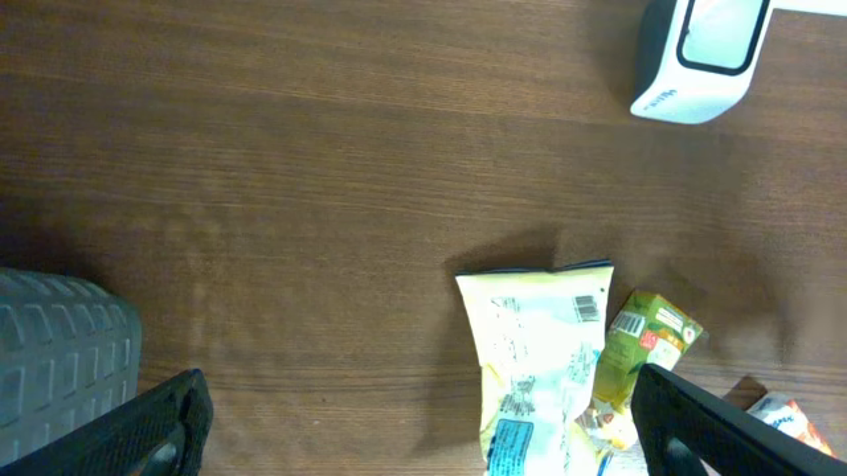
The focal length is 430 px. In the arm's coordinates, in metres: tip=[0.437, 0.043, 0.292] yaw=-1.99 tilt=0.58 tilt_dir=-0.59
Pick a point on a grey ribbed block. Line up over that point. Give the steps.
Grey ribbed block: pixel (60, 357)
Spot straight below the gripper: (386, 312)
Offset right in the image: about -0.197 m
Offset up in the image: about -0.022 m
Image right, in the arm's axes = (cos(yaw), sin(yaw)) = (cos(-1.99), sin(-1.99)) = (-0.407, -0.913)
Image up, in the arm's axes = (-sin(yaw), cos(yaw)) = (0.913, -0.407)
Move = offset right * image right + offset up * image up = -0.197 * (-0.407, -0.913) + (-0.022) * (0.913, -0.407) = (0.060, 0.189) m
Target = tip + move = (0.437, 0.043) + (0.060, 0.189) = (0.497, 0.232) m
Length of the move = sqrt(0.060^2 + 0.189^2) = 0.198 m
Lined up before moving (within 0.02 m)? 0.198 >= 0.02, so no
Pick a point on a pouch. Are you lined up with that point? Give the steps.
Pouch: pixel (536, 357)
Spot straight below the gripper: (386, 312)
Offset right in the image: about 0.124 m
Offset up in the image: about -0.035 m
Image right, in the arm's axes = (cos(yaw), sin(yaw)) = (cos(-1.99), sin(-1.99)) = (-0.407, -0.913)
Image up, in the arm's axes = (-sin(yaw), cos(yaw)) = (0.913, -0.407)
Move = offset right * image right + offset up * image up = 0.124 * (-0.407, -0.913) + (-0.035) * (0.913, -0.407) = (-0.082, -0.099) m
Target = tip + move = (0.437, 0.043) + (-0.082, -0.099) = (0.355, -0.056) m
Length of the move = sqrt((-0.082)^2 + (-0.099)^2) = 0.129 m
Lined up (within 0.02 m)? 0.129 >= 0.02, so no
